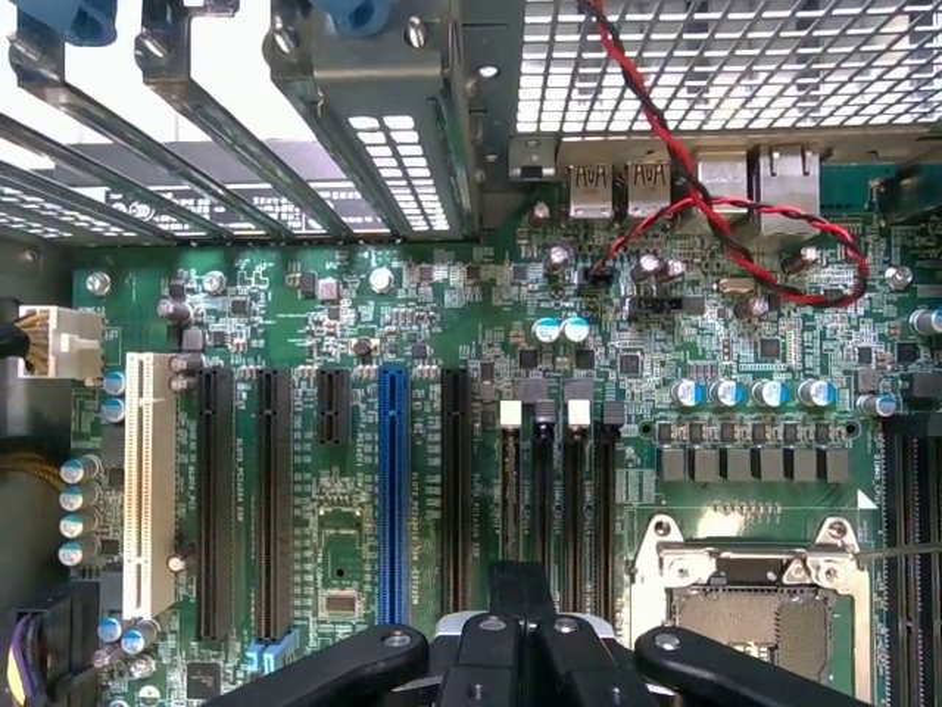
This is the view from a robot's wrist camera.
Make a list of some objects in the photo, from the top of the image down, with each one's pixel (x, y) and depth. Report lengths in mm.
- metal expansion slot bracket: [164, 43], 89 mm
- metal expansion slot bracket: [37, 52], 90 mm
- metal expansion slot bracket: [390, 109], 99 mm
- silver capacitor: [648, 265], 182 mm
- silver capacitor: [174, 311], 191 mm
- silver capacitor: [922, 321], 186 mm
- white power connector: [75, 339], 185 mm
- blue expansion slot: [393, 380], 189 mm
- black RAM slot: [333, 385], 189 mm
- black RAM slot: [215, 389], 190 mm
- silver capacitor: [869, 405], 186 mm
- white expansion slot: [150, 411], 185 mm
- black expansion slot: [457, 426], 188 mm
- green motherboard: [364, 430], 198 mm
- black RAM slot: [605, 447], 189 mm
- black RAM slot: [573, 448], 190 mm
- black RAM slot: [511, 448], 173 mm
- black expansion slot: [913, 457], 184 mm
- black expansion slot: [274, 470], 191 mm

